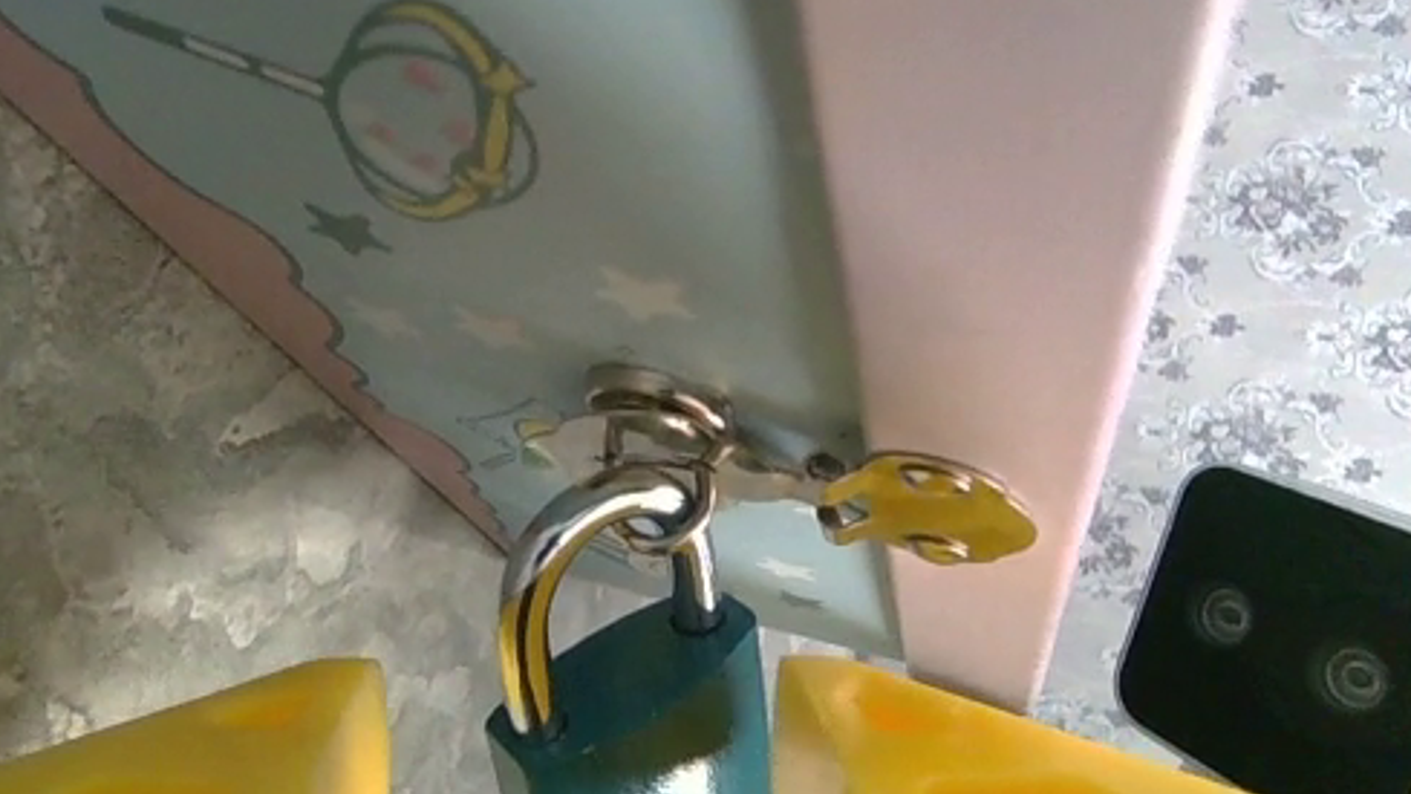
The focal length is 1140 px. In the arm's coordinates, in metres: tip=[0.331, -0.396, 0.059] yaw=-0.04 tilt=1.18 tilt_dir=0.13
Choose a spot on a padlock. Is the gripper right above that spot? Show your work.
Padlock: pixel (627, 740)
Where the gripper would land: (571, 717)
Error right in the image: about 0.002 m
Error up in the image: about -0.003 m
Image right, in the arm's axes = (cos(yaw), sin(yaw)) = (cos(-0.04), sin(-0.04)) = (0.999, -0.040)
Image up, in the arm's axes = (-sin(yaw), cos(yaw)) = (0.040, 0.999)
Move = error right * image right + error up * image up = 0.002 * (0.999, -0.040) + (-0.003) * (0.040, 0.999) = (0.002, -0.003) m
New position = tip + move = (0.331, -0.396) + (0.002, -0.003) = (0.333, -0.399) m
Distance to move = sqrt(0.002^2 + (-0.003)^2) = 0.004 m
Lined up (within 0.02 m)? 0.004 < 0.02, so yes
